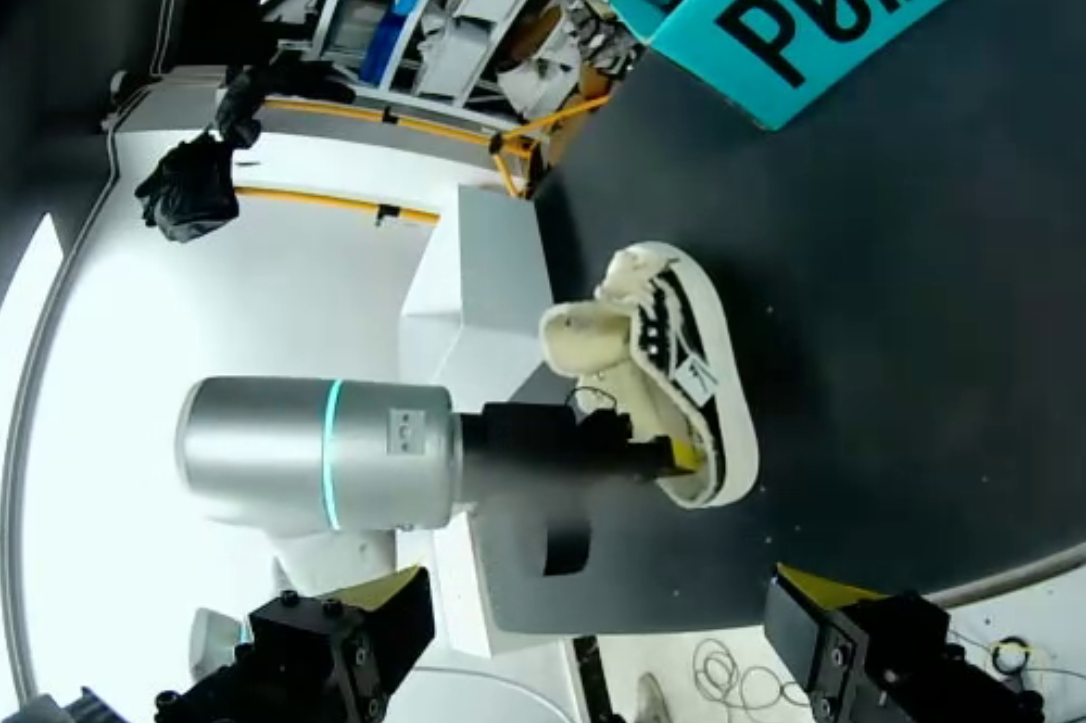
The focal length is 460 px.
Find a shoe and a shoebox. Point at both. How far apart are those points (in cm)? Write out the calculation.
Shoe: pixel (665, 372), depth ≈ 33.7 cm
Shoebox: pixel (776, 51), depth ≈ 25.1 cm
Difference across the image ≈ 26.4 cm
Depth difference = 33.7 - 25.1 = 8.6 cm
Total distance = √(difference across the image² + depth difference²) = √(26.4² + 8.6²) = 27.8 cm
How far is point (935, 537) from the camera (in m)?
0.23
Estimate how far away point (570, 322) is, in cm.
36.1
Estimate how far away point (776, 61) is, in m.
0.26
